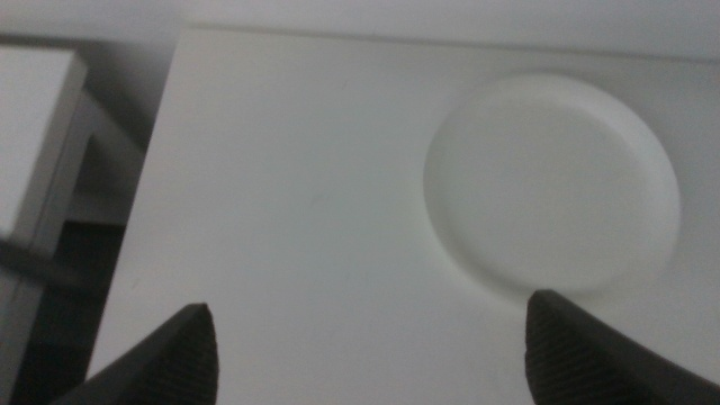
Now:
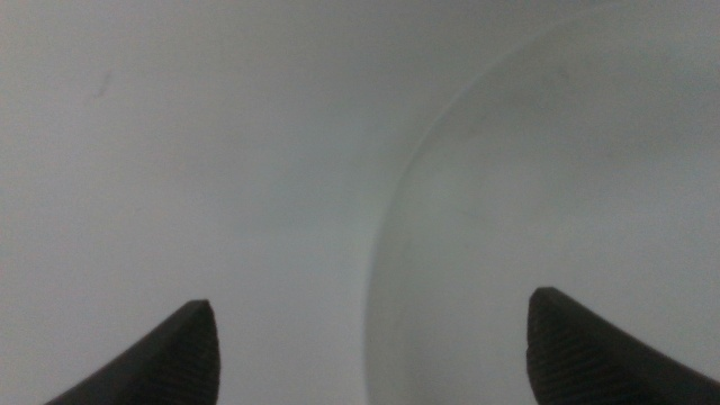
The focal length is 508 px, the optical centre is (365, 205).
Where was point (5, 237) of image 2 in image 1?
[299, 141]
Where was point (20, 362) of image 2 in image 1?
[295, 184]
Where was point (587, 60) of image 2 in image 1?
[530, 112]
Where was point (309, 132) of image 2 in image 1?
[418, 122]
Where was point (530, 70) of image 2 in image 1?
[507, 112]
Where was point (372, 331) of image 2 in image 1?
[431, 194]
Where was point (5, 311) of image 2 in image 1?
[293, 165]
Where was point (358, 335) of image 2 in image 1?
[425, 196]
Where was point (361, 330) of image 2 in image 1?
[427, 194]
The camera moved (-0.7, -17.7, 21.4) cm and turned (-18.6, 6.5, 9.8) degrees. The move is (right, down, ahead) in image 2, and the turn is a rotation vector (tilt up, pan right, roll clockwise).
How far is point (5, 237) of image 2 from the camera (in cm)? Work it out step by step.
Match in image 1: (299, 141)
Lens distortion: small
With the camera's turn undone = (299, 141) rotated by (18.6, -6.5, -9.8) degrees = (203, -24)
Shift in y = -24 − 237 = -261 px
Pixels from centre = -24 − 205 = -229 px
Depth = (focal length × move down − pixels from centre × move ahead) ÷ shift = (508 × (-17.7) − (-229) × 21.4) ÷ (-261) = (-8991.6 − (-4900.6)) ÷ (-261) = -4091 ÷ (-261) = 15.7 cm
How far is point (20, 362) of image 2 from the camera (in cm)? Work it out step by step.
Match in image 1: (295, 184)
Lens distortion: small
With the camera's turn undone = (295, 184) rotated by (18.6, -6.5, -9.8) degrees = (210, 28)
Shift in y = 28 − 362 = -334 px
Pixels from centre = 28 − 205 = -177 px
Depth = (focal length × move down − pixels from centre × move ahead) ÷ shift = (508 × (-17.7) − (-177) × 21.4) ÷ (-334) = (-8991.6 − (-3787.8)) ÷ (-334) = -5203.8 ÷ (-334) = 15.6 cm
